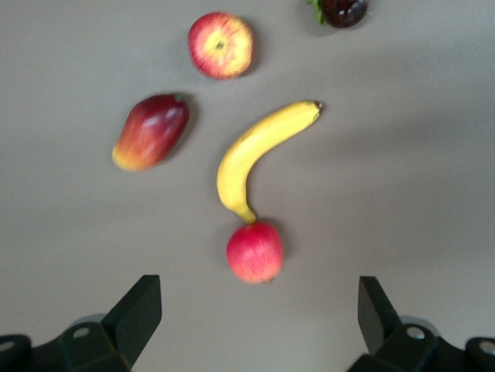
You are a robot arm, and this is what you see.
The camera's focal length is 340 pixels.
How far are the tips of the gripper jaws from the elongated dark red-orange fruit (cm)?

30.6 centimeters

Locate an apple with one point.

(220, 45)

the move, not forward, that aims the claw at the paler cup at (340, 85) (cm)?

not in the image

